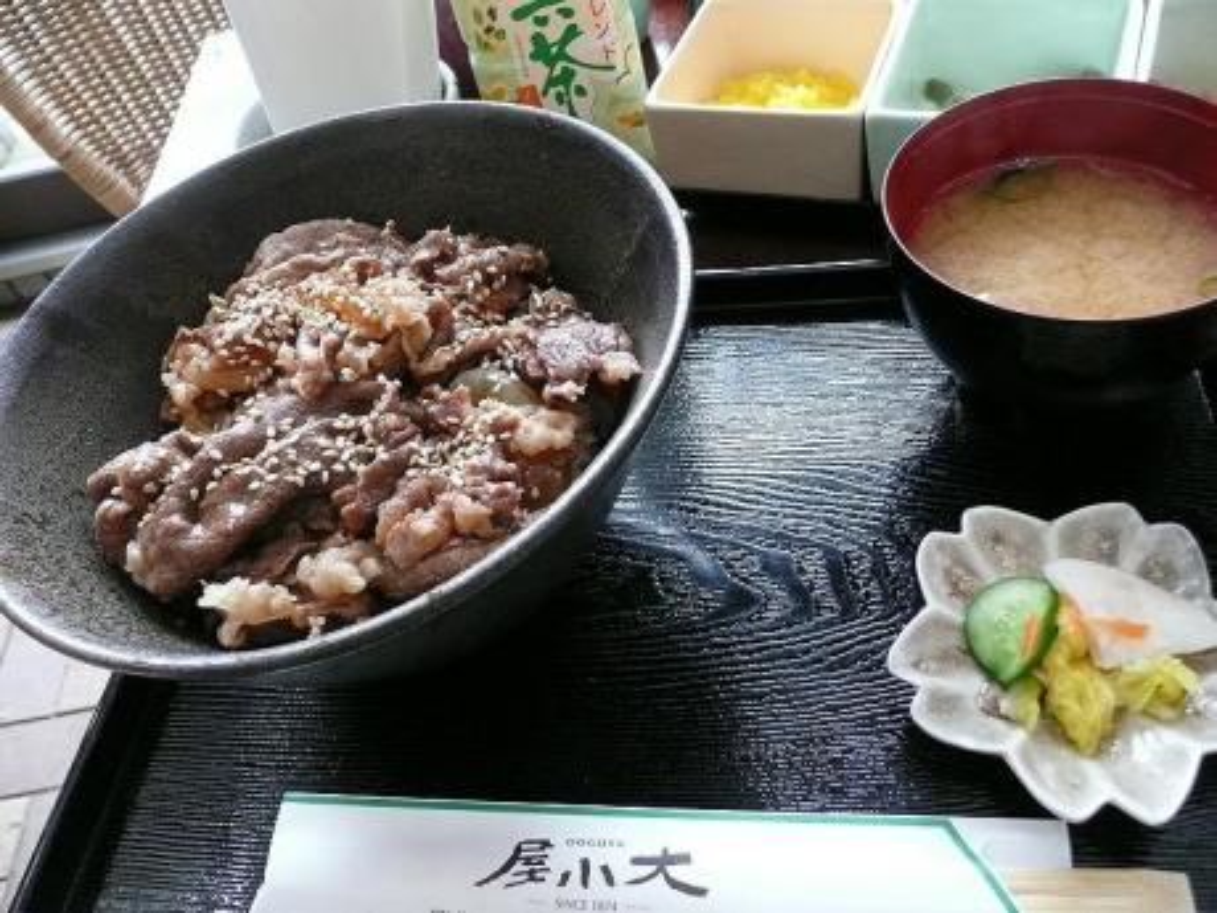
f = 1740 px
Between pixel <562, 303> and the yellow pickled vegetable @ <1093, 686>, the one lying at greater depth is pixel <562, 303>.
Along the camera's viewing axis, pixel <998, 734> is 0.47m out.
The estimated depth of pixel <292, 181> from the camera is 0.60m.
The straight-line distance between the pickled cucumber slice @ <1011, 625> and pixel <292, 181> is 0.29m.
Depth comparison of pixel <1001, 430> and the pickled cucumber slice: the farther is pixel <1001, 430>.
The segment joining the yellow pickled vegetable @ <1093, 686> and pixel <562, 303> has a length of 0.21m.
